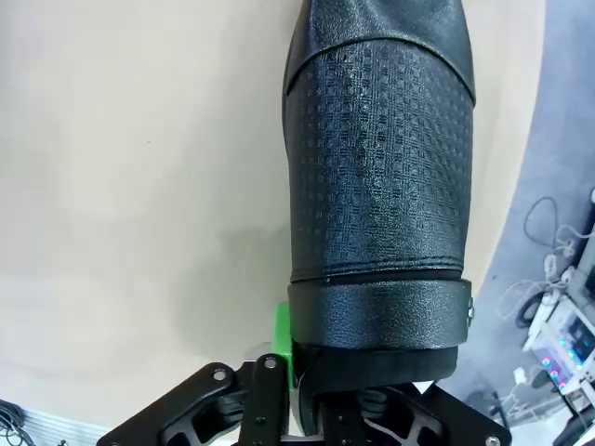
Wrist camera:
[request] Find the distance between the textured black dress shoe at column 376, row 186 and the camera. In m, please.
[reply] 0.104
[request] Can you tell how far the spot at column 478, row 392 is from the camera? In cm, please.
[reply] 197.5
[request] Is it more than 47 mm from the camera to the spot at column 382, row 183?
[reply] yes
